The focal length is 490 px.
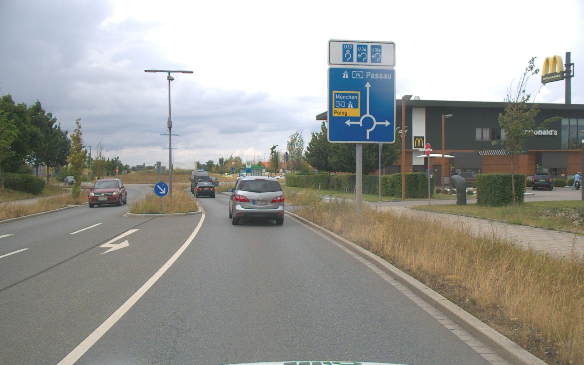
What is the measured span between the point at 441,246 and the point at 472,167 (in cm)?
5003

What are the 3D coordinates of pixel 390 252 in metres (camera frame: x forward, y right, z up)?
(9.45, 1.81, -1.33)

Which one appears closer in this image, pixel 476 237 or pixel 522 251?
pixel 522 251

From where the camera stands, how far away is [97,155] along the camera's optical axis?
52.6m

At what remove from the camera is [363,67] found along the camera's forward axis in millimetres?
17724

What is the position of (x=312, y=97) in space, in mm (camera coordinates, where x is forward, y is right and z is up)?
(17723, 583, 2819)

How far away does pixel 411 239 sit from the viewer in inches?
407

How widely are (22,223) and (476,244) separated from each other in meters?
17.5

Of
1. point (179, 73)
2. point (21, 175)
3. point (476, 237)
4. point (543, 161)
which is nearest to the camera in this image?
point (476, 237)

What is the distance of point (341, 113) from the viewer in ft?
57.7

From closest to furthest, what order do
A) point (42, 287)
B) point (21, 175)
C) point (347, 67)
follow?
point (42, 287)
point (347, 67)
point (21, 175)

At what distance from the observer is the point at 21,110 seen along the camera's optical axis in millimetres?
42691

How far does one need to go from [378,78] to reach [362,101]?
989 millimetres

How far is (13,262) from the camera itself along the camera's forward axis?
369 inches

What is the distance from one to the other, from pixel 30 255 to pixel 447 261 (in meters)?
8.28

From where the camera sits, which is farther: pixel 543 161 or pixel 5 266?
pixel 543 161

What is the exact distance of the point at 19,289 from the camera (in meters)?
6.93

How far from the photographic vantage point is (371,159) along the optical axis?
3711 cm

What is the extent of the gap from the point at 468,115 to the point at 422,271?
54707mm

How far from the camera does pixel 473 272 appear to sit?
7.99 metres

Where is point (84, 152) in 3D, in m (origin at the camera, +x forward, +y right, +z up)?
(37.97, -16.43, 1.98)

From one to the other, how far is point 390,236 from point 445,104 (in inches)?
1881

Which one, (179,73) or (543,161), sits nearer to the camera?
(179,73)
